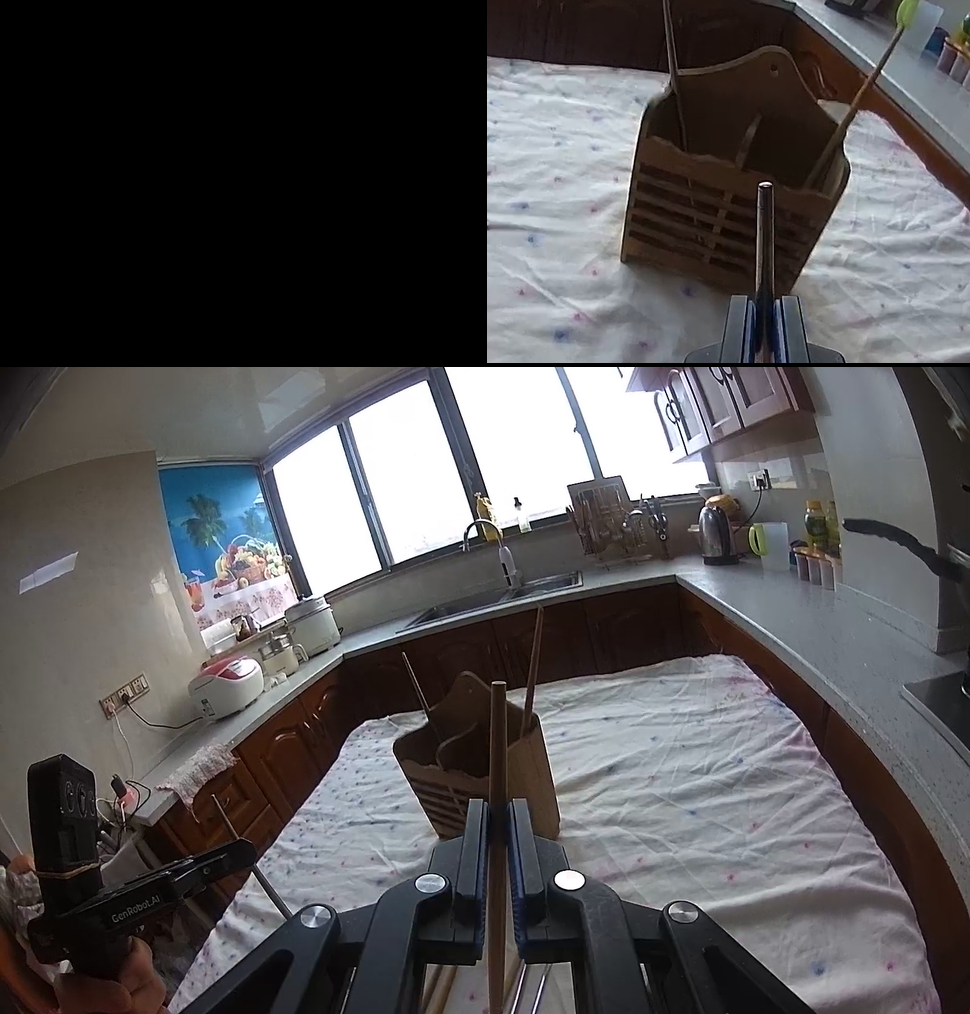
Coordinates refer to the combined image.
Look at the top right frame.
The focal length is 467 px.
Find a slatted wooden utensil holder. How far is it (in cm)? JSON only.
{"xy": [732, 196], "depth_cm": 32.8}
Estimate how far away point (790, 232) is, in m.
0.34
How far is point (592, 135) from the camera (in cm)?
49.5
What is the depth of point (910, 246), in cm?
52.5
